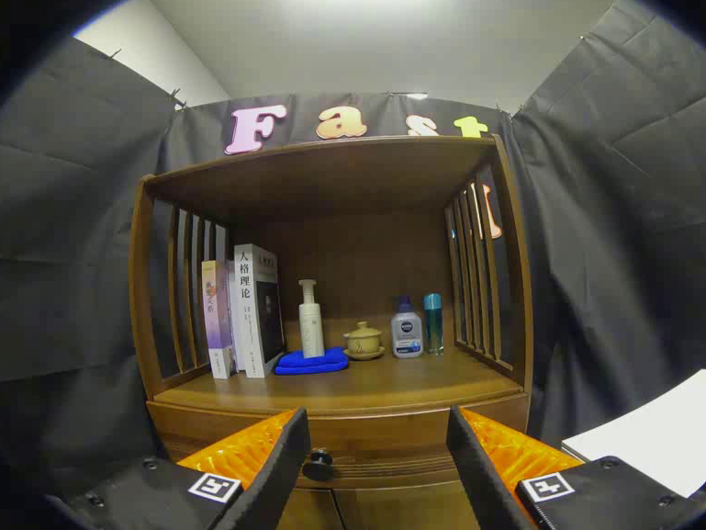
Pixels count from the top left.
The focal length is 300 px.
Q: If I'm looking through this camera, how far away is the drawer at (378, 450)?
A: It's about 11.5 inches away.
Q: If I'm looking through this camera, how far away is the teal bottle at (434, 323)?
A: It's about 22.7 inches away.
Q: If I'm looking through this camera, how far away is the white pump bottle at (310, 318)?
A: It's about 22.7 inches away.
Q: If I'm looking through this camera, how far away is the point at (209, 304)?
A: It's about 19.2 inches away.
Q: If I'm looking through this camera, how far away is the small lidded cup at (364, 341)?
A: It's about 22.6 inches away.
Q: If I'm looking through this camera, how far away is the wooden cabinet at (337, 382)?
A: It's about 17.3 inches away.
